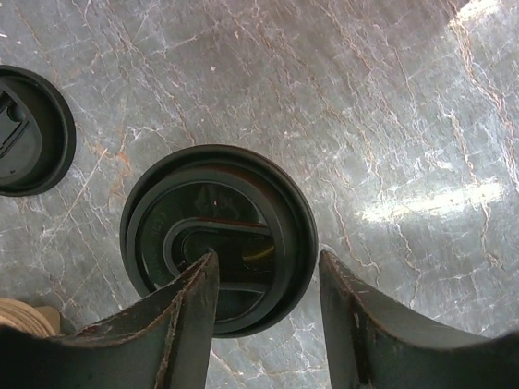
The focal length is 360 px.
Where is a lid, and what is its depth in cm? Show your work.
Location: (22, 117)
Edges: (24, 70), (24, 195)
Apparent size = 195 - 70 = 125 px
Physical size ~ 8.4 cm
Distance from the camera = focal length * physical size / apparent size = 360 * 8.4 / 125 = 24.2 cm
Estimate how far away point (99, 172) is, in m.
0.26
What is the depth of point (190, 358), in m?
0.10
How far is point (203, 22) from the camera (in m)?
0.23
